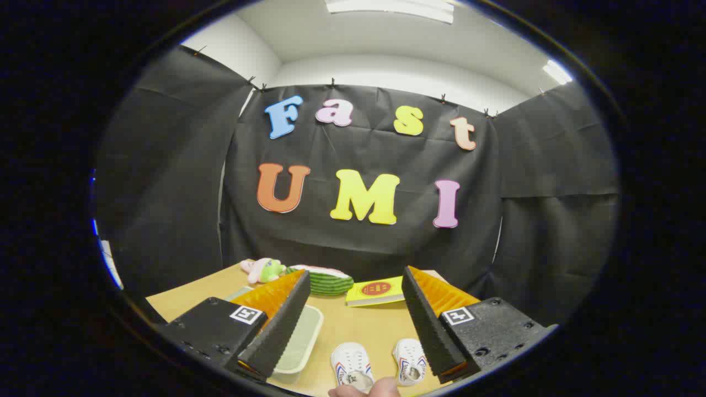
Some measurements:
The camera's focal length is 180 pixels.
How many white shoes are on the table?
There are two white shoes on the table.
Please tell me whether the table at (364, 325) or the spot at (352, 183) is farther from the camera. Tell me briefly.
The spot at (352, 183), by depth.
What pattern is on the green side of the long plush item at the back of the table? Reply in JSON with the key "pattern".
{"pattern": "stripes"}
How far apart, point to point, are the watermelon-slice toy at (325, 280) and the yellow book at (378, 291)? No need to be exact. Tell me briefly.
About 219 millimetres, straight-line.
Guess how far the watermelon-slice toy at (325, 280) is from the lens. No need to be exact. Tell me briefly.
Maybe 622 millimetres.
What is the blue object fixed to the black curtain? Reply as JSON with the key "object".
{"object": "letter F"}
